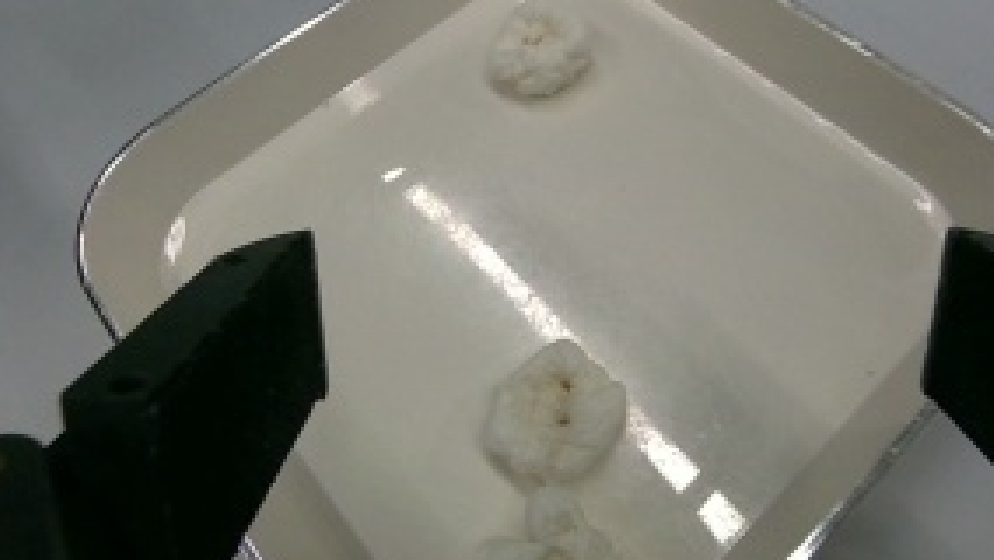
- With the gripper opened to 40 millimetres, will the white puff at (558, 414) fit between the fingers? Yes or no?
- yes
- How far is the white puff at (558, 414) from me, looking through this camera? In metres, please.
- Depth: 0.135 metres.
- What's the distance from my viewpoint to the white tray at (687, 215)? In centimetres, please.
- I'd say 16.2 centimetres.
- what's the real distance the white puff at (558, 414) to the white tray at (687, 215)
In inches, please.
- Roughly 2.1 inches in a straight line.
